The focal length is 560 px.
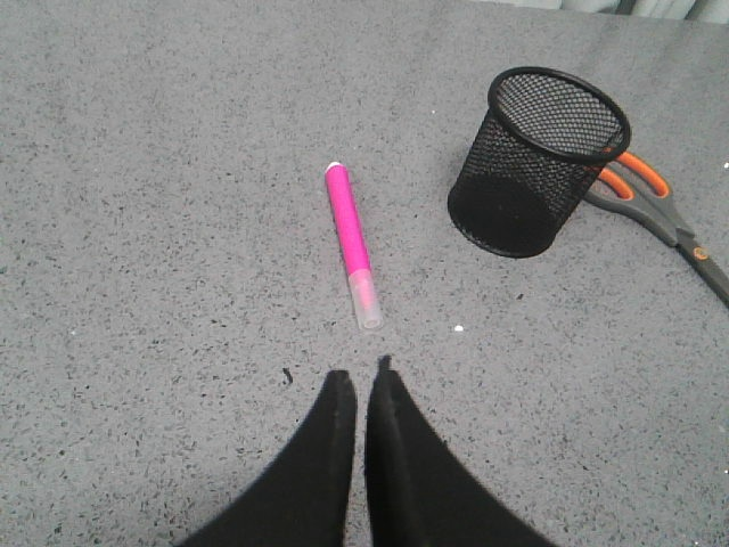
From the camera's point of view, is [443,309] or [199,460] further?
[443,309]

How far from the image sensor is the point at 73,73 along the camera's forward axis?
0.422 meters

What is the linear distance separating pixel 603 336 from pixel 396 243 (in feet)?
0.476

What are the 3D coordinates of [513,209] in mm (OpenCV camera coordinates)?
(94, -27, 360)

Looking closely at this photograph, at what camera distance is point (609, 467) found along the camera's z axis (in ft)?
1.009

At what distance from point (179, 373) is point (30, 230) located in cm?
12.9

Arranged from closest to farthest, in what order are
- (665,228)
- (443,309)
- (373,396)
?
1. (373,396)
2. (443,309)
3. (665,228)

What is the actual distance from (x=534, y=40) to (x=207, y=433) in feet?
1.683

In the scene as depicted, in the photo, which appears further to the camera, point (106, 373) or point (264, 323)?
point (264, 323)

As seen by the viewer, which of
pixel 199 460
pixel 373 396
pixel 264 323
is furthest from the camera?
pixel 264 323

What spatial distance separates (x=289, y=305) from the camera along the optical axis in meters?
0.332

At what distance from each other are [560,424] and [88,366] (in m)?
0.255

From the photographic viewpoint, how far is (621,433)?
1.056ft

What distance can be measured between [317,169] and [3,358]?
22.3cm

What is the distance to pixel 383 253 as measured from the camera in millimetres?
370

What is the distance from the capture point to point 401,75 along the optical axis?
50.6 cm

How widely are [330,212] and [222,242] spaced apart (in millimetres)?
76

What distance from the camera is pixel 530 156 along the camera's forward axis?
325mm

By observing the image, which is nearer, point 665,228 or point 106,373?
point 106,373

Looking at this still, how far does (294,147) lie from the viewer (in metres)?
0.418

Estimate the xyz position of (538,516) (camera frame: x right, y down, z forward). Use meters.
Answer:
(0.086, 0.133, 0.284)

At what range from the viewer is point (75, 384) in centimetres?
28.0

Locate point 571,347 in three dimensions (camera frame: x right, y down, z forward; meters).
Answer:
(0.128, 0.060, 0.352)
